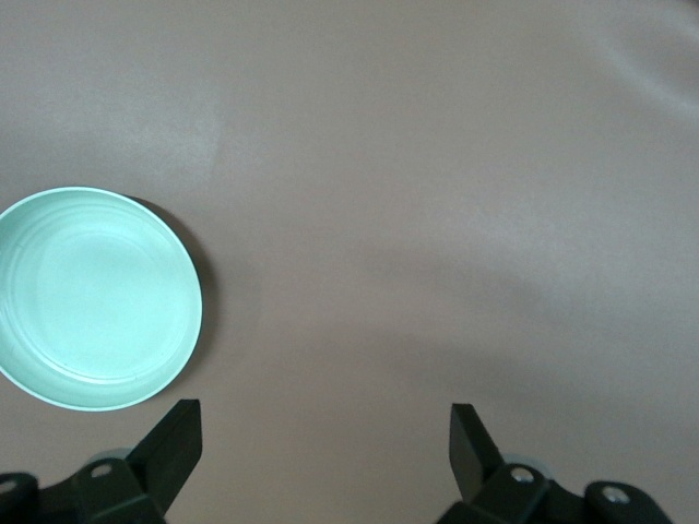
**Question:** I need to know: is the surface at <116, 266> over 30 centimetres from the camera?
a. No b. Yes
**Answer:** b

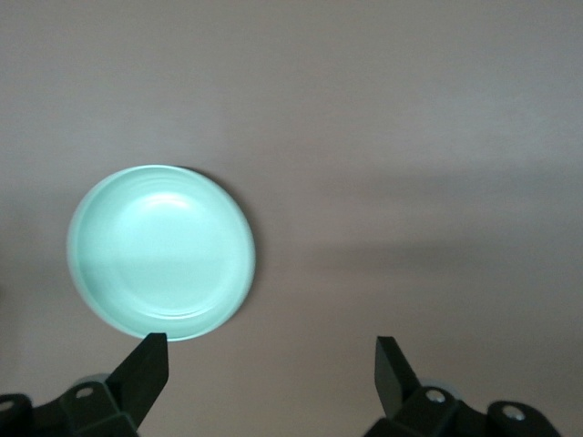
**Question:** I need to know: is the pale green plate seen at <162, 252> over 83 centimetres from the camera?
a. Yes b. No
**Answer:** b

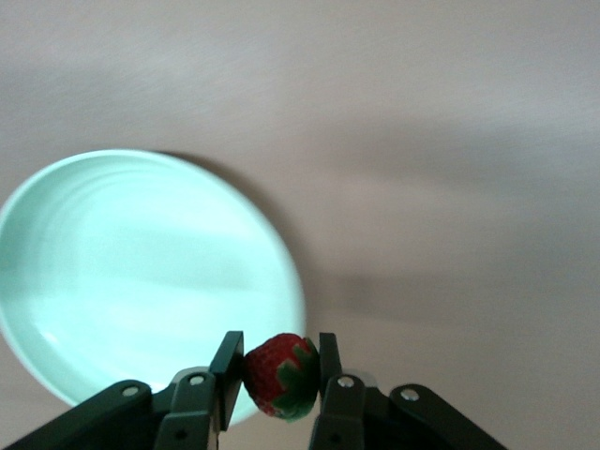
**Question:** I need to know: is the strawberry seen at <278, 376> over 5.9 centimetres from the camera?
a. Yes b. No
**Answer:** a

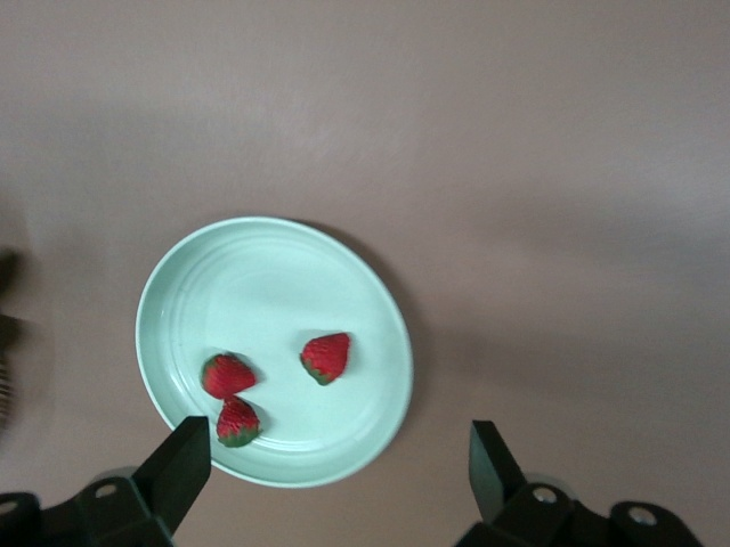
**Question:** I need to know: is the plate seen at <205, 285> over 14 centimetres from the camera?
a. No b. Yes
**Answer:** b

